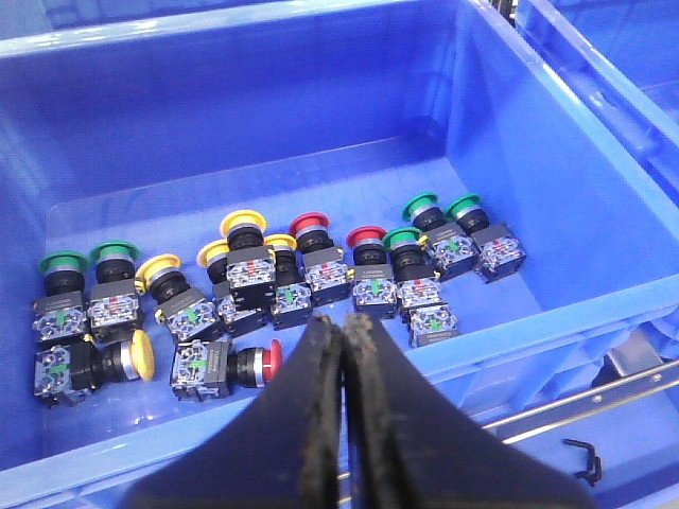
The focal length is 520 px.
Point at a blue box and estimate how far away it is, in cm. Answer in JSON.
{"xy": [343, 108], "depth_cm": 51.4}
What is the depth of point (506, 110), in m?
0.43
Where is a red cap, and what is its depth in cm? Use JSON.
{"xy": [308, 220], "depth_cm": 46.4}
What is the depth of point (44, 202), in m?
0.48
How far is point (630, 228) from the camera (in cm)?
33.3
